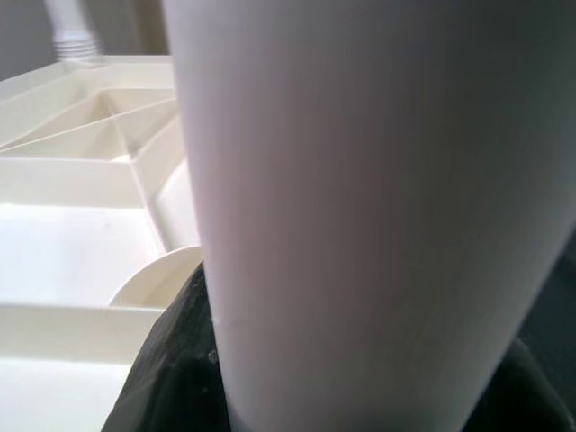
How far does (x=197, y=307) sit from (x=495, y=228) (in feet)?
0.164

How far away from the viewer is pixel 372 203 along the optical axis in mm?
48

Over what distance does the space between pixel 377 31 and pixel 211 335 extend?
52 millimetres

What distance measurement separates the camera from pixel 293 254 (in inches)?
2.12

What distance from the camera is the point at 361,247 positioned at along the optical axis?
5.1cm

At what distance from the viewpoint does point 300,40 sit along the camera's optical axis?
0.043 metres

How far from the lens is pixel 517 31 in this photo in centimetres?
4.0

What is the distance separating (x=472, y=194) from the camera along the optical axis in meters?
0.048

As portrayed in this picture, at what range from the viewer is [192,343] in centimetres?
6.1

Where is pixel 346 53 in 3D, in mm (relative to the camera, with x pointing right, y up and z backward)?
(7, 18, -42)

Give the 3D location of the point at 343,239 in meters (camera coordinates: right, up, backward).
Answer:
(0.008, -0.004, -0.051)

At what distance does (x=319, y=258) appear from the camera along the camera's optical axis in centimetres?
5.3

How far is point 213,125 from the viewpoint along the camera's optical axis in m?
0.052

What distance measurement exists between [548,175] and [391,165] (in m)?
0.022

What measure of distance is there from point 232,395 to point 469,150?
0.056m

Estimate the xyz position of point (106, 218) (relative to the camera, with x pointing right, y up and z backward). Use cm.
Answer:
(-13.4, -0.5, -26.8)

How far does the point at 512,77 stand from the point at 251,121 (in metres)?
0.032
